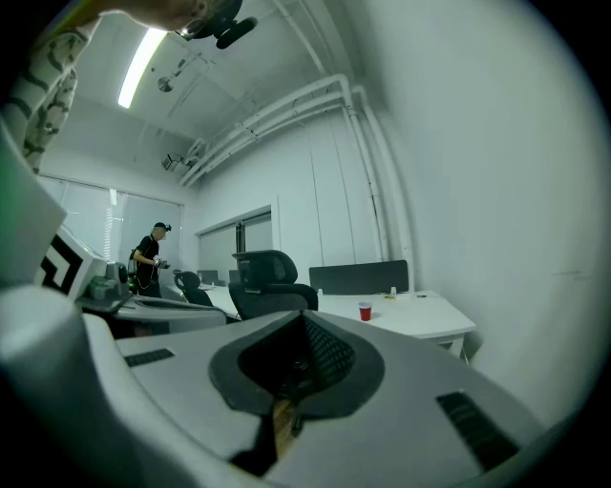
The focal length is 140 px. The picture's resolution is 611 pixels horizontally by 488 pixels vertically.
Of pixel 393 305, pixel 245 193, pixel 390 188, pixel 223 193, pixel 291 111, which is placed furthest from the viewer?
pixel 223 193

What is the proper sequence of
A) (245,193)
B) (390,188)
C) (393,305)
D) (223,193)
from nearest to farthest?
(393,305), (390,188), (245,193), (223,193)

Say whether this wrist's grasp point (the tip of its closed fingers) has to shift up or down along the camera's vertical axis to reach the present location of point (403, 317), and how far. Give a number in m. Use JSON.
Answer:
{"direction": "down", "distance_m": 0.299}

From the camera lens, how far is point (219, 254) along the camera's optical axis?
7.595 ft

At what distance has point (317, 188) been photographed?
1424 millimetres

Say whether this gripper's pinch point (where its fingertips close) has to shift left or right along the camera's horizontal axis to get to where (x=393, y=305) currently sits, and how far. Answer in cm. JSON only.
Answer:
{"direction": "right", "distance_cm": 54.9}

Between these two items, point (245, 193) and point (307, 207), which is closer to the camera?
point (307, 207)

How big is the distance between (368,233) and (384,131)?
1.076m

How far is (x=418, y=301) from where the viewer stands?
715 millimetres

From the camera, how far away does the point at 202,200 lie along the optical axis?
258.1 centimetres

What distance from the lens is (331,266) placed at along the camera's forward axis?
1186 mm

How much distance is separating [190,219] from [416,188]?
142.95 inches

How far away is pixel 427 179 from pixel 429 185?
4.8 cm

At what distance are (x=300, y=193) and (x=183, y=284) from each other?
1372 mm

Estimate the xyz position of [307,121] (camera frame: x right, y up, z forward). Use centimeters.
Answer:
(6.3, 158.4, 154.6)

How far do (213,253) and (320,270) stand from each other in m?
2.128

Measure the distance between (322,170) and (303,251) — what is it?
0.864 metres

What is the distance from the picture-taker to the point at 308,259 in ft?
4.653

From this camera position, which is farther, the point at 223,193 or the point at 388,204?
the point at 223,193

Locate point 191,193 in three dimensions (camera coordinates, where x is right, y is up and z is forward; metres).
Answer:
(-2.396, 1.112, 2.594)

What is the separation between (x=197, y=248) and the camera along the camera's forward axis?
2635 millimetres

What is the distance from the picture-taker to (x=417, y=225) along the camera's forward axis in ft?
3.284

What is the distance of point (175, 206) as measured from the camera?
7.591 feet

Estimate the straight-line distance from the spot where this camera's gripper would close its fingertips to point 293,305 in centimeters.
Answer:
52.4

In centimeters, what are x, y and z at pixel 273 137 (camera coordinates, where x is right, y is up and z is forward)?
(-42.0, 152.8, 178.9)

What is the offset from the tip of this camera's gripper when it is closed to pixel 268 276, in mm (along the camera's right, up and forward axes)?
(-139, -85, 500)
